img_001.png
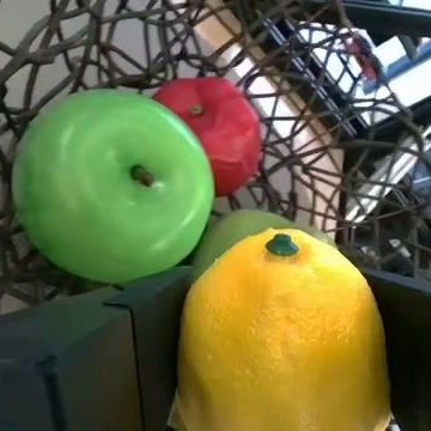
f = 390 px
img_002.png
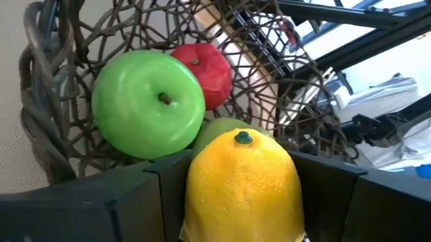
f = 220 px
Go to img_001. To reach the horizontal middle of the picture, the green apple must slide right.
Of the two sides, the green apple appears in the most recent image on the left.
